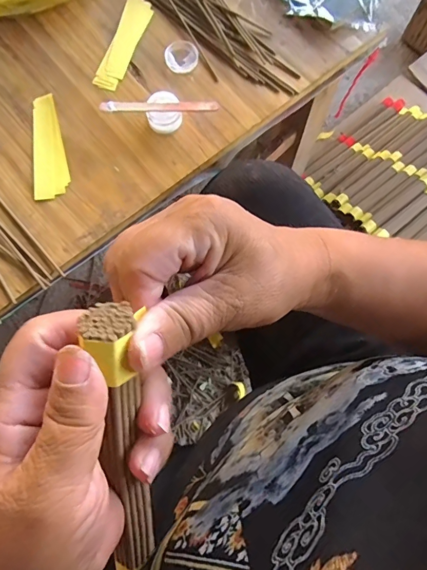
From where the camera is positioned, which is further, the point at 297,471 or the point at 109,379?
the point at 297,471

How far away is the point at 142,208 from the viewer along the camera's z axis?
0.42 meters

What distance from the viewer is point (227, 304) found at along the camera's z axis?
0.17 m

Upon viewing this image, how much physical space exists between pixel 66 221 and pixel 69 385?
302mm

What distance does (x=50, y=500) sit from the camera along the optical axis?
0.429 ft

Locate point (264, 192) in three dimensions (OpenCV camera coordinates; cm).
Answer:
(5.0, -9.1, 39.4)

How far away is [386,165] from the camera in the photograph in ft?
2.59

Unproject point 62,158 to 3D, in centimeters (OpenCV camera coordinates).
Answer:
(-16.1, -13.5, 42.5)

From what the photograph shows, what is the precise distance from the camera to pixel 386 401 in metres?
0.21

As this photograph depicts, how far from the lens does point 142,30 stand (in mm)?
468

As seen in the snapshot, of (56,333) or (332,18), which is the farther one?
(332,18)

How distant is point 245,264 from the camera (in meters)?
0.17

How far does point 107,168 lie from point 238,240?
303mm

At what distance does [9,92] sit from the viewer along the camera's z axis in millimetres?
447

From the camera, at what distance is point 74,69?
0.46m

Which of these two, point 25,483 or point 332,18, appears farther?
point 332,18

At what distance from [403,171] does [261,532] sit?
2.462 feet

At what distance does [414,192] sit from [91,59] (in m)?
0.59

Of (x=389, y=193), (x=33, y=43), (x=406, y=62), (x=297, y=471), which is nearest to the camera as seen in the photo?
(x=297, y=471)

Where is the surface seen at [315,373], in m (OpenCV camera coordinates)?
(0.094, 0.081, 0.366)

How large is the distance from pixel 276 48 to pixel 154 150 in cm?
19.3

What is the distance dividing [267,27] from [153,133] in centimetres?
19.2

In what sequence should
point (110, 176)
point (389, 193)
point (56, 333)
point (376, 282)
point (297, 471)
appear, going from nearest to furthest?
1. point (56, 333)
2. point (297, 471)
3. point (376, 282)
4. point (110, 176)
5. point (389, 193)
